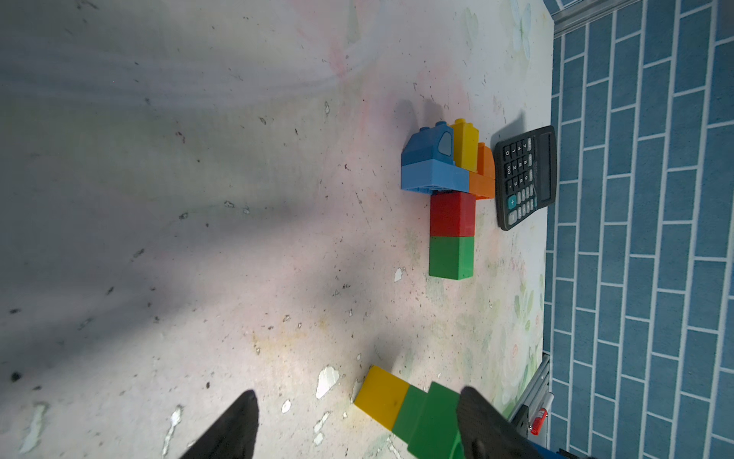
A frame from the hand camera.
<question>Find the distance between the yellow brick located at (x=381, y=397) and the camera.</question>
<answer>0.191 m</answer>
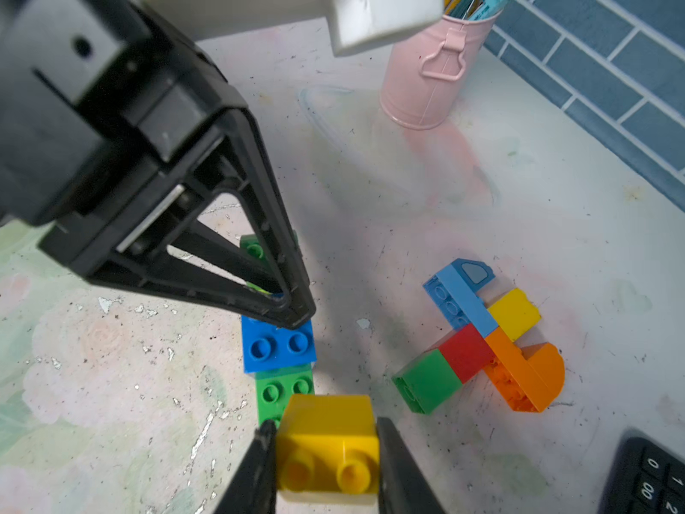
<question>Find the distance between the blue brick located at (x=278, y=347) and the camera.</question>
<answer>0.123 m</answer>
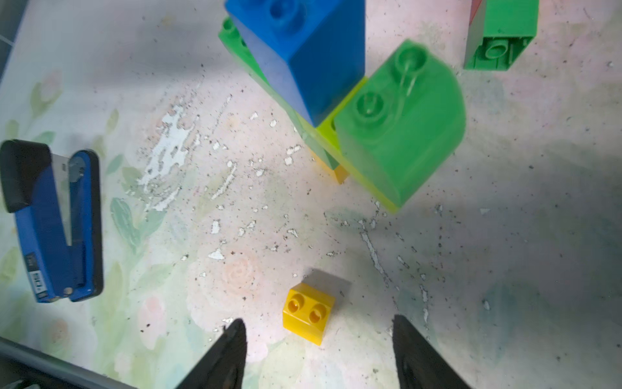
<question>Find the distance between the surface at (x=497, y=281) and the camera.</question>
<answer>0.154 m</answer>
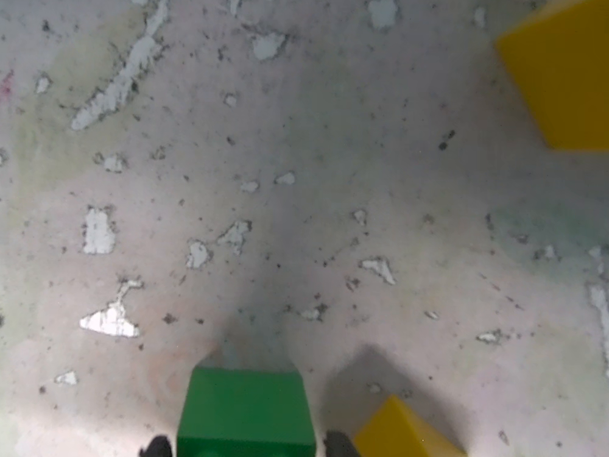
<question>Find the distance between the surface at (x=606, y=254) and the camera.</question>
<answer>0.127 m</answer>
